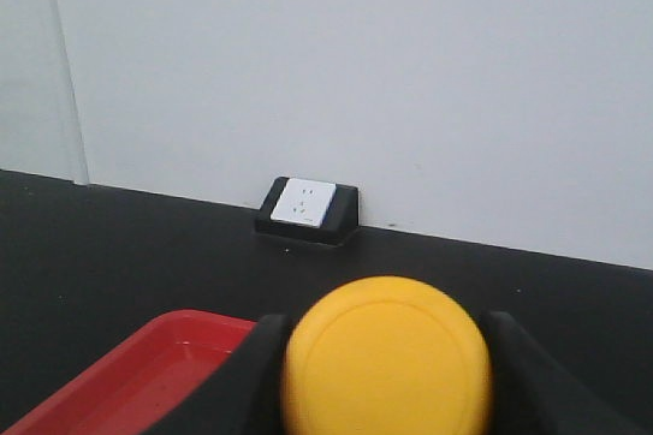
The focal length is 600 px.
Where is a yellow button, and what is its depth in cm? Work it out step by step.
Location: (389, 373)
Endpoints: (283, 391), (490, 391)
Size in pixels = 490 - 283 = 207 px
Real size ≈ 3.4 cm
Depth = focal length · real size / size in pixels = 600 · 3.4 / 207 = 9.9 cm
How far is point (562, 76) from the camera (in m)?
0.803
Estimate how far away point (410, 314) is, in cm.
10.5
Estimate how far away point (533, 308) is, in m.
0.756
